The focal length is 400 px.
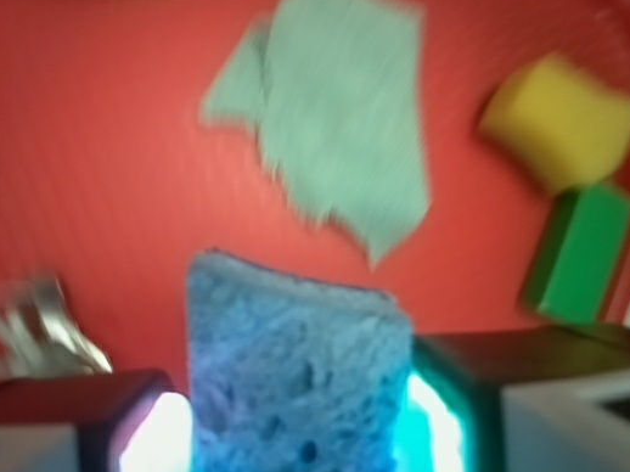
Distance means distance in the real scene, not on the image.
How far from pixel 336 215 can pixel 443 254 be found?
0.05 metres

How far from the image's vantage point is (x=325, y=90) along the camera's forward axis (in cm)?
17.9

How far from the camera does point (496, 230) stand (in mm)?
194

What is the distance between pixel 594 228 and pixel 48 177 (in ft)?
0.81

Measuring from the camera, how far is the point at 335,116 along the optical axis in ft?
0.59

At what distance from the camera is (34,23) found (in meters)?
0.16

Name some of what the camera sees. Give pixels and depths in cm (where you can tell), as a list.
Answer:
- blue sponge [298, 397]
- red tray [66, 153]: 16.3 cm

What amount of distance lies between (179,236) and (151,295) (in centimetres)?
2.8

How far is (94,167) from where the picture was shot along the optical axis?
16.5 centimetres

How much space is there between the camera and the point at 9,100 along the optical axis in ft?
0.52

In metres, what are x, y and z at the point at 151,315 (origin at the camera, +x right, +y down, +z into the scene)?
(-0.070, 0.034, 0.166)

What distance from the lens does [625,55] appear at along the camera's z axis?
210 mm

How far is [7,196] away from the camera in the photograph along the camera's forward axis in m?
0.16

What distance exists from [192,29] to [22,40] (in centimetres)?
7.5

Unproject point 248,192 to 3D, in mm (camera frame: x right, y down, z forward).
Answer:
(-29, -19, 175)
